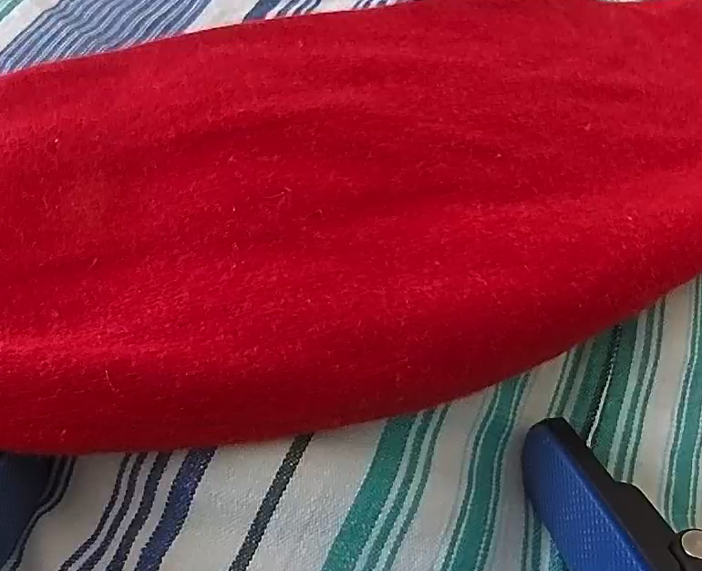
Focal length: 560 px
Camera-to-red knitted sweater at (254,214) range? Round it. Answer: The camera is 10 cm from the red knitted sweater at (254,214).
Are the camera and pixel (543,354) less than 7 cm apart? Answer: no
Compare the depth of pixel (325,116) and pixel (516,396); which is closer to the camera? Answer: That's pixel (516,396).
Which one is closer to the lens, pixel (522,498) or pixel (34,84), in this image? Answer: Pretty sure it's pixel (522,498).
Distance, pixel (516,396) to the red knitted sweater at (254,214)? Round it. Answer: Close to 6 cm.
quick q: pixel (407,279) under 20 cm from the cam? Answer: yes
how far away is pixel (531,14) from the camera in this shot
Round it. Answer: Its depth is about 16 cm.
